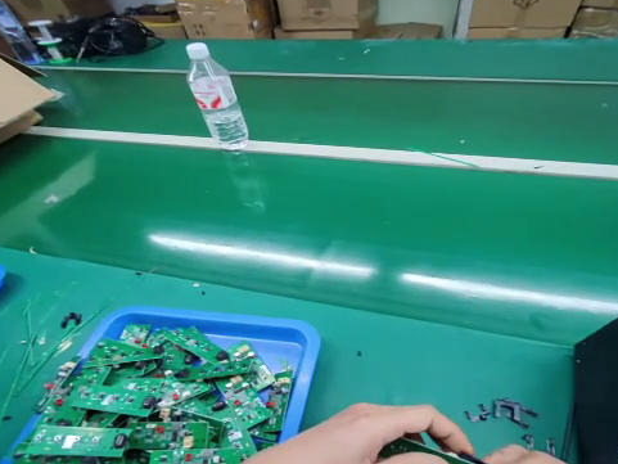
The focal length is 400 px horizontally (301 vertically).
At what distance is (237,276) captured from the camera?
1.826 ft

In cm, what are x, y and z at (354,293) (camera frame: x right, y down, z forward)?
(6.0, 10.9, 51.8)

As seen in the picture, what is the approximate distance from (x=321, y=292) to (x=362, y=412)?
10.31 inches

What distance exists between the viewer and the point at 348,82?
979mm

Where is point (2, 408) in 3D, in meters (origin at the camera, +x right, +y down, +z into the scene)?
(-0.342, 0.263, 0.432)

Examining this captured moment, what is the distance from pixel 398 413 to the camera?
0.259 metres

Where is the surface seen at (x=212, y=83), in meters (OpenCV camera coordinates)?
(-0.166, -0.338, 0.758)

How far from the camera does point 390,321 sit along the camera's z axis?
1.511 ft

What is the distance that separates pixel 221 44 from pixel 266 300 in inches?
50.23

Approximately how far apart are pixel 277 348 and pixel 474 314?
0.797 feet

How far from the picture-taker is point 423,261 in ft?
2.171

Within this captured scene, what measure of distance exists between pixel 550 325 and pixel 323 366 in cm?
26.9

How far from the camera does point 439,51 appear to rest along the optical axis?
119.7 cm

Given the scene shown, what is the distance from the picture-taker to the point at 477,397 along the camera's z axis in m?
0.375

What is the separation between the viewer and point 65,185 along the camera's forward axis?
3.648 ft

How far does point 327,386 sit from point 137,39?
1.535 m

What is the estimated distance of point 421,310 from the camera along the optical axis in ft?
1.574
